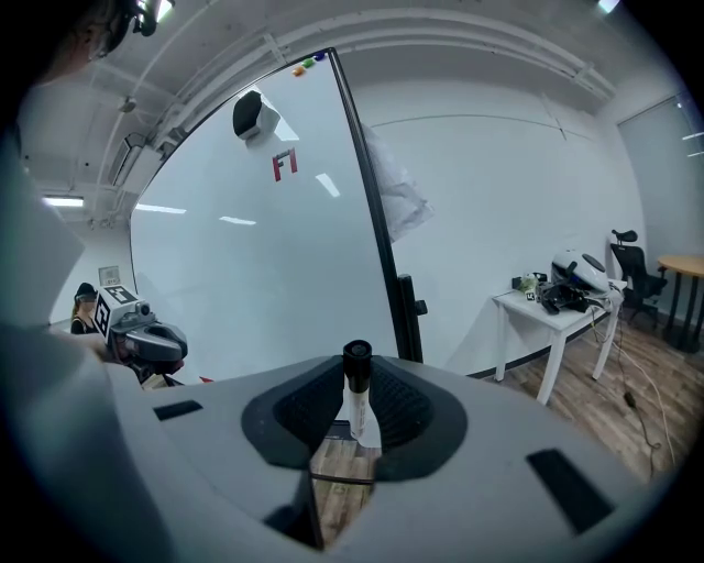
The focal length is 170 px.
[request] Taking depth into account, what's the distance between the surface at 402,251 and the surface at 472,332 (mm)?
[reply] I'd say 831 millimetres.
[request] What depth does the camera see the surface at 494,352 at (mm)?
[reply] Roughly 1062 millimetres from the viewpoint.
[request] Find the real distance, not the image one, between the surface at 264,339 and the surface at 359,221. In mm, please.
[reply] Somewhere around 305 millimetres.
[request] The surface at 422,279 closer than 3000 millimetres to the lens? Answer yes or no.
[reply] Yes
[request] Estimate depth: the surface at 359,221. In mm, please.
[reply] Its depth is about 256 millimetres.
